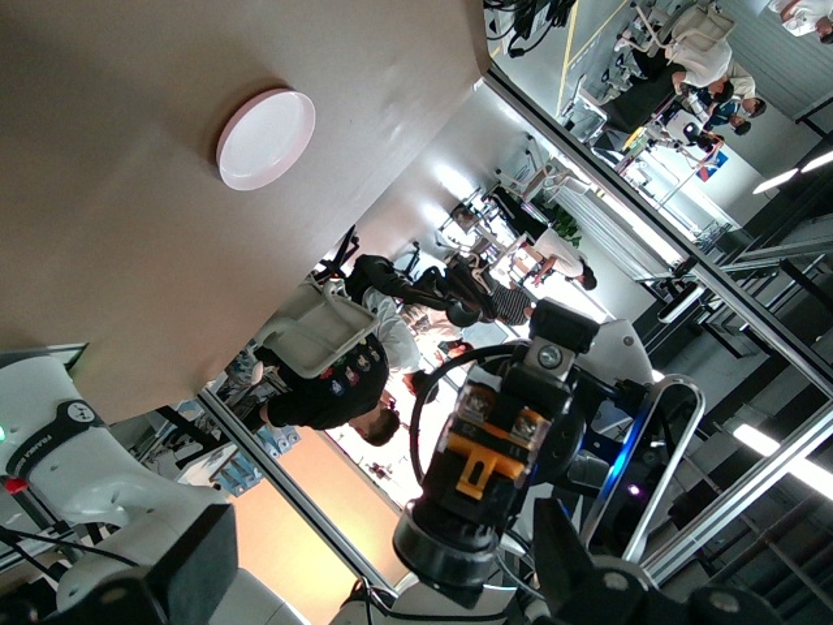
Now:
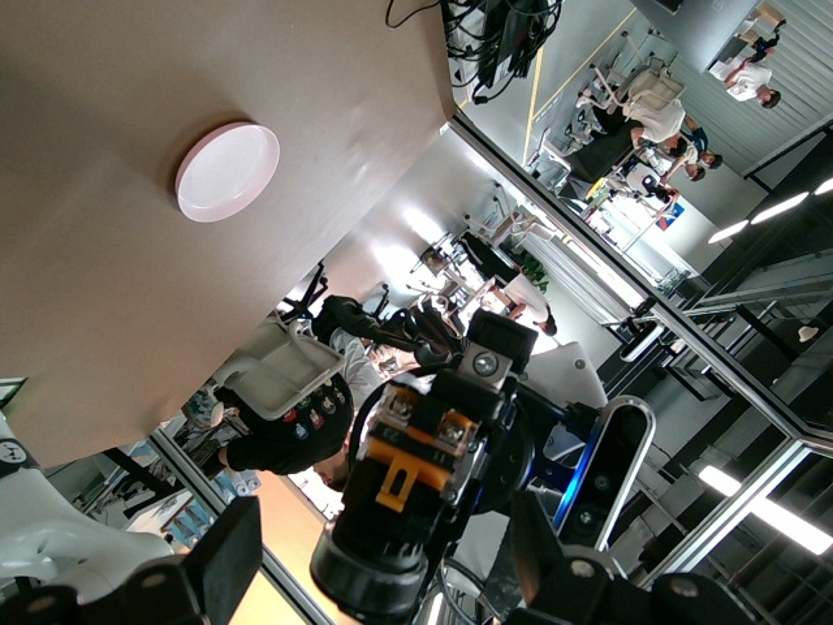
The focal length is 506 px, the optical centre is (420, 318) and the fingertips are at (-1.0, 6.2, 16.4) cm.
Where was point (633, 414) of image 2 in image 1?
[680, 390]
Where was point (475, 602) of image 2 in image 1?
[519, 560]
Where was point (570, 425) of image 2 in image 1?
[619, 401]
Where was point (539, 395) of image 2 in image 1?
[590, 374]
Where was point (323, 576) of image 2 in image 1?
[405, 550]
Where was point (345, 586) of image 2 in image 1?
[426, 561]
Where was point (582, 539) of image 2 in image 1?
[629, 507]
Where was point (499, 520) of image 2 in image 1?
[548, 487]
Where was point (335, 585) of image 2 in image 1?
[416, 559]
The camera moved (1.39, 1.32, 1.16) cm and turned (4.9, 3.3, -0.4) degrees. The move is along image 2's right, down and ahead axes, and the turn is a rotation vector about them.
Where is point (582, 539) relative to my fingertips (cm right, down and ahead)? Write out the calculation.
In image 1: (629, 507)
Lens distortion: small
Without the rotation = (629, 507) rotated by (-4.9, -3.3, 0.4) degrees = (601, 555)
Disparity in x = 601 - 582 = 19 px
Pixels from centre = 601 - 420 = 181 px
Depth = (focal length * move right - pixels from centre * move ahead) / disparity = (506 * 1.39 - 181 * 1.16) / 19 = (703.34 - 209.96) / 19 = 493.38 / 19 = 26.0 cm
Right of the camera = (x - centre x) * depth / focal length = (582 - 420) * 26.0 / 506 = 8.3 cm
Down from the camera = (y - centre y) * depth / focal length = (539 - 318) * 26.0 / 506 = 11.4 cm
Offset = (right, down, depth) - fingertips = (8.3, 11.4, 26.0) - (-1.0, 6.2, 16.4) = (9.3, 5.2, 9.6) cm
Would the fingertips close on that exact spot? no
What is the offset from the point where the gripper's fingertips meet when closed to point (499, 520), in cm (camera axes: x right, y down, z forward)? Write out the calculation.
In image 1: (548, 487)
Lens distortion: small
Without the rotation = (548, 487) rotated by (-4.9, -3.3, 0.4) degrees = (520, 535)
Disparity in x = 520 - 499 = 21 px
Pixels from centre = 520 - 420 = 100 px
Depth = (focal length * move right - pixels from centre * move ahead) / disparity = (506 * 1.39 - 100 * 1.16) / 21 = (703.34 - 116) / 21 = 587.34 / 21 = 28.0 cm
Right of the camera = (x - centre x) * depth / focal length = (499 - 420) * 28.0 / 506 = 4.4 cm
Down from the camera = (y - centre y) * depth / focal length = (520 - 318) * 28.0 / 506 = 11.2 cm
Offset = (right, down, depth) - fingertips = (4.4, 11.2, 28.0) - (-1.0, 6.2, 16.4) = (5.4, 5.0, 11.6) cm
Would the fingertips close on that exact spot? no
